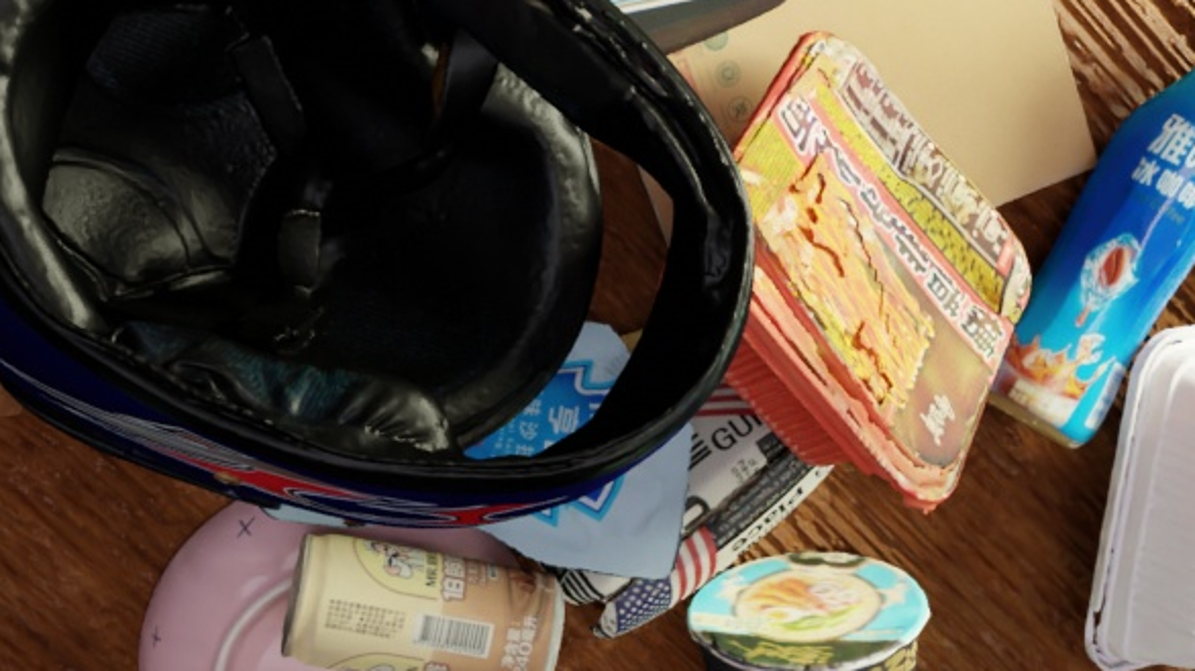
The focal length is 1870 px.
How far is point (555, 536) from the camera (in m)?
0.816
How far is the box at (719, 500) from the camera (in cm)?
87.8
